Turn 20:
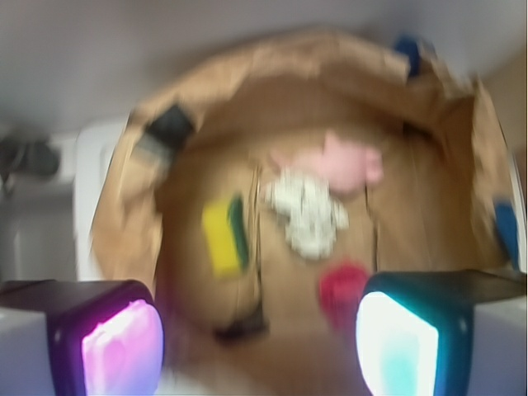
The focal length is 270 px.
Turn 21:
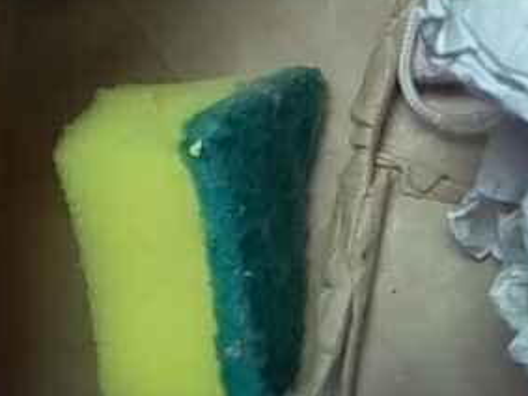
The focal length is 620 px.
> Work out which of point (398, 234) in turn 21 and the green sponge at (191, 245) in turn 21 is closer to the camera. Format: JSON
{"estimate": "green sponge at (191, 245) in turn 21"}
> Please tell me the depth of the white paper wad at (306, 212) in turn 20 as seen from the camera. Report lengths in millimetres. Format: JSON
{"estimate_mm": 192}
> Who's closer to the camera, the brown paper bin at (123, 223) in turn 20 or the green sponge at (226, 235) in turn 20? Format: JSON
{"estimate": "brown paper bin"}
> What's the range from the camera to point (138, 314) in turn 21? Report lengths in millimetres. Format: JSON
{"estimate_mm": 90}
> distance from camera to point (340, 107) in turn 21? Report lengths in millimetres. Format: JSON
{"estimate_mm": 117}
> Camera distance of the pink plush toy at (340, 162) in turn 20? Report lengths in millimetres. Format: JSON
{"estimate_mm": 214}
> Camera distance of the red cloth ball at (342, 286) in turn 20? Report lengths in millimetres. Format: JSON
{"estimate_mm": 207}
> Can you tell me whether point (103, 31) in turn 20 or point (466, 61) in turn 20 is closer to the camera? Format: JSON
{"estimate": "point (103, 31) in turn 20"}
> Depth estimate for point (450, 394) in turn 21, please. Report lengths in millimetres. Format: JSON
{"estimate_mm": 105}
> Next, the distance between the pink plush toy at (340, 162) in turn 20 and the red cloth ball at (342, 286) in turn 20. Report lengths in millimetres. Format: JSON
{"estimate_mm": 96}
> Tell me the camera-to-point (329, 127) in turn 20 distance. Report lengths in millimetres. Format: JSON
{"estimate_mm": 251}
